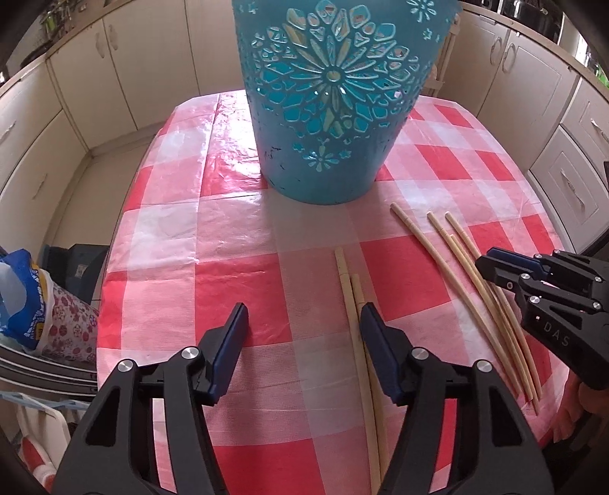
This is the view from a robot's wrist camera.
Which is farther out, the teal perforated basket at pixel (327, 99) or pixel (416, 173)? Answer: The more distant is pixel (416, 173).
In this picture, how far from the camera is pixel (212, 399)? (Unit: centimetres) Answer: Somewhere near 6.1 centimetres.
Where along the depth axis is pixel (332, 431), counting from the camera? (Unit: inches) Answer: 3.8 inches or so.
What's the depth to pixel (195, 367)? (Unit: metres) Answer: Roughly 0.069 metres.
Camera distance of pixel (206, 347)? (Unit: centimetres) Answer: 8.1 centimetres, roughly.
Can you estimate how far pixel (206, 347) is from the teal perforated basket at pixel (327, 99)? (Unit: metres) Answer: Just about 0.121 metres.
